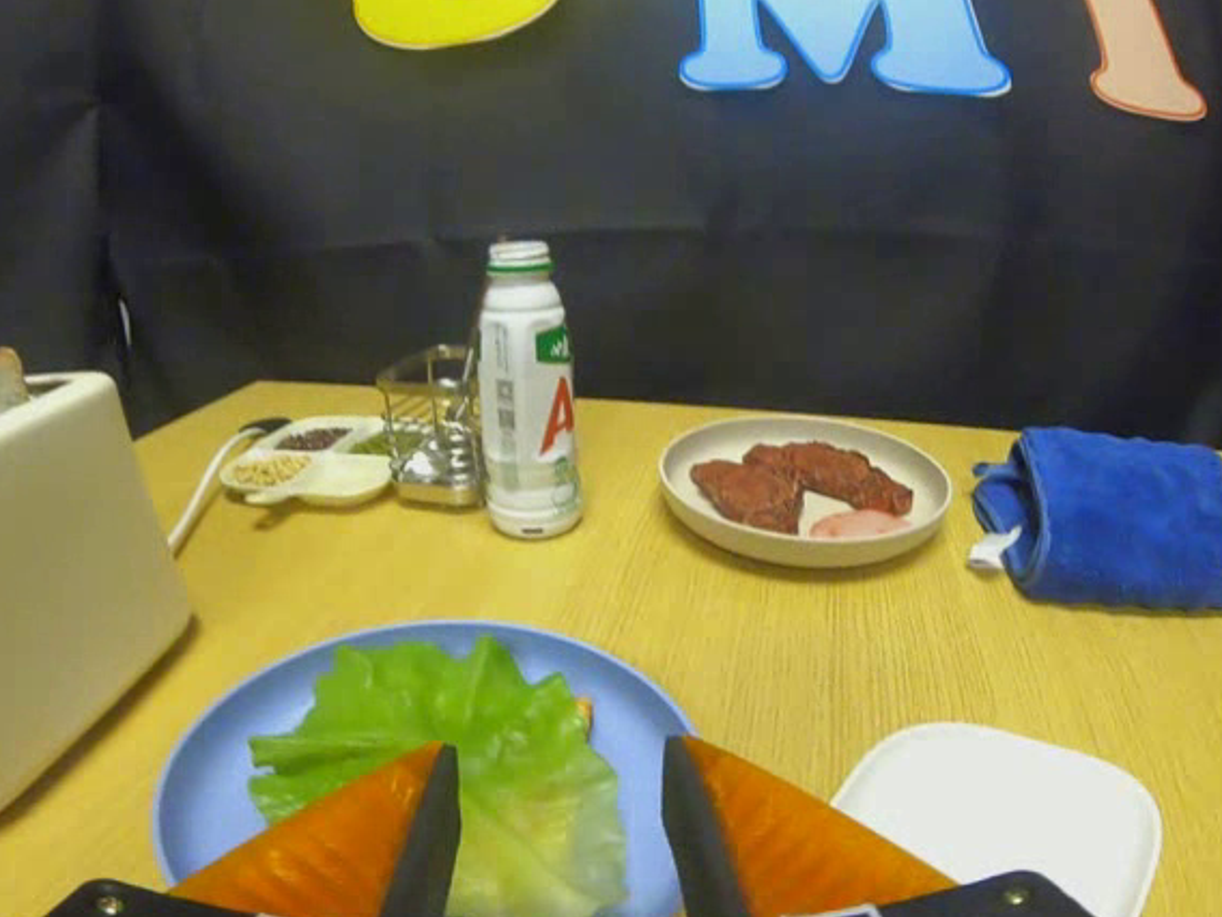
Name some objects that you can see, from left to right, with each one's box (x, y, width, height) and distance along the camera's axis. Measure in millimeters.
white bottle: [475, 241, 108, 297]; 419 mm
beige bowl: [660, 415, 291, 153]; 568 mm
cooked meat: [688, 461, 114, 73]; 459 mm
cooked meat: [744, 441, 168, 76]; 503 mm

